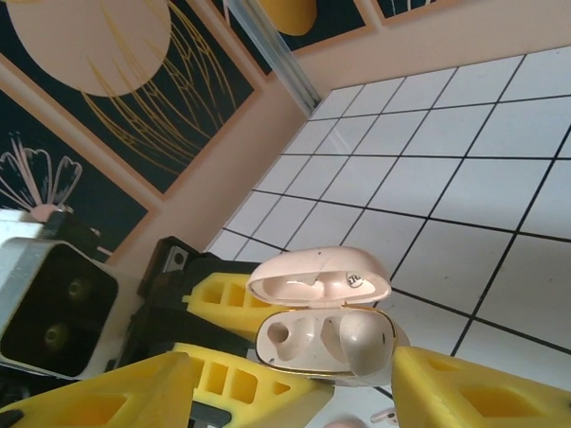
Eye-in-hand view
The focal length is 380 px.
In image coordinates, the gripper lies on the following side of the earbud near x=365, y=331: left.
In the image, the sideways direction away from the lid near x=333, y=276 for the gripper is left.
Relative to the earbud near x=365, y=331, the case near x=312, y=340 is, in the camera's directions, 14 mm left, 7 mm down and 16 mm forward.
